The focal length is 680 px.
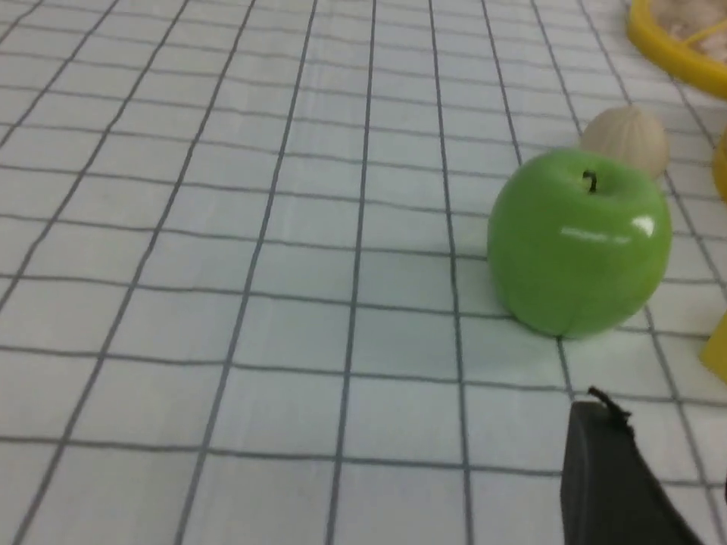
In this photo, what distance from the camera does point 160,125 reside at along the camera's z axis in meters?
0.41

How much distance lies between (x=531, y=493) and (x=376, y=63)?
35.1 cm

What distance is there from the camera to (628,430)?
99 mm

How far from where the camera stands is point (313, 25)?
0.54 meters

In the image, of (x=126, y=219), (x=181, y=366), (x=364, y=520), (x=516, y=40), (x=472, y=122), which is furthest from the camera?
(x=516, y=40)

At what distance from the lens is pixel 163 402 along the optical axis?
0.874ft

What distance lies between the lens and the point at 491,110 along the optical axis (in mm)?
471

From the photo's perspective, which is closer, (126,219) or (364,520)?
(364,520)

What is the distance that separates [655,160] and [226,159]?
0.827ft

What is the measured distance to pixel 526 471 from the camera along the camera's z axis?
25.8 centimetres

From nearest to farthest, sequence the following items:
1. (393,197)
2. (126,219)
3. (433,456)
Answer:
(433,456)
(126,219)
(393,197)

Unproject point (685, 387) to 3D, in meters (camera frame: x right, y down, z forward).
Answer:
(0.145, 0.052, 0.299)

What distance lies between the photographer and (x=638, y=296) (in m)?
0.28

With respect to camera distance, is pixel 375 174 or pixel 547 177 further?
pixel 375 174

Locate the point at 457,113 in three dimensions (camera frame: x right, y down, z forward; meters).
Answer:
(0.063, -0.108, 0.462)

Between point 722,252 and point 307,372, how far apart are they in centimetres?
25.0

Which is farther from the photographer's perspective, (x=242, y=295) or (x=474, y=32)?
(x=474, y=32)

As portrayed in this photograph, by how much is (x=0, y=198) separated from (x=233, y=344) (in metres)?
0.15

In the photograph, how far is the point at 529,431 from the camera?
272 millimetres

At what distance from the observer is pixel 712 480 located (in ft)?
0.86

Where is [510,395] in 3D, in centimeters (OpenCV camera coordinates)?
(6.2, 5.2, 28.5)

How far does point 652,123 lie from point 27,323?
13.63 inches
